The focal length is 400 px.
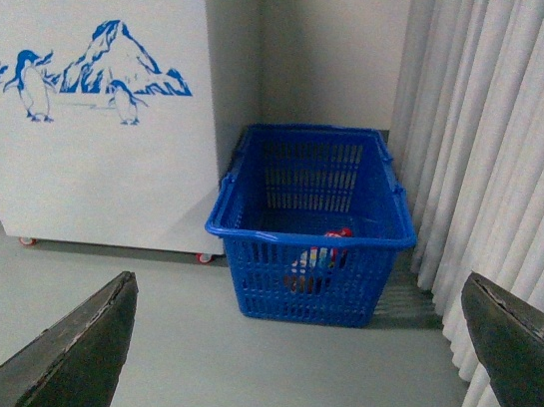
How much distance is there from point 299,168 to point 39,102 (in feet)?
1.955

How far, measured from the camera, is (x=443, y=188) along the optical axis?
72.5 cm

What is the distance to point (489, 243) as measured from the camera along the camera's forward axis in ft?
1.880

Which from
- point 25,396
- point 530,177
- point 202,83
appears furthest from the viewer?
point 202,83

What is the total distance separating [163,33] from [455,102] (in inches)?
19.44

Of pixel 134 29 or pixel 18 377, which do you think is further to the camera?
pixel 134 29

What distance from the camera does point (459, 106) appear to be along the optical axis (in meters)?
0.660

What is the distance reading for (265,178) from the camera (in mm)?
1037

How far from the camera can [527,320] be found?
3.25 inches

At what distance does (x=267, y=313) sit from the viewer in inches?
31.61

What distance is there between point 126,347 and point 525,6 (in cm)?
56.9

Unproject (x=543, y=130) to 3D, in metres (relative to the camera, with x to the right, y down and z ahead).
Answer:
(0.304, -0.082, 0.447)

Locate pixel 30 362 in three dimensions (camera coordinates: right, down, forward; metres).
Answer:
(-0.042, 0.028, 0.068)

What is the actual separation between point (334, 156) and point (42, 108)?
0.649m

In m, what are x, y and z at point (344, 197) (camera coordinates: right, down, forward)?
(0.192, -0.018, 1.054)

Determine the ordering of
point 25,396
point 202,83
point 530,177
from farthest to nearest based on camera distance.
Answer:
1. point 202,83
2. point 530,177
3. point 25,396

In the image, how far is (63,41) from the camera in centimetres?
64.8

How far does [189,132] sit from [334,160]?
0.418 m

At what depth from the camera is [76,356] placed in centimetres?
7.3

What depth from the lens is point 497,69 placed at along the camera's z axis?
542 mm

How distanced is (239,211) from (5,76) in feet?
1.603

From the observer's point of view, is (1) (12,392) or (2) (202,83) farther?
(2) (202,83)

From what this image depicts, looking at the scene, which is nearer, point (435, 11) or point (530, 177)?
point (530, 177)
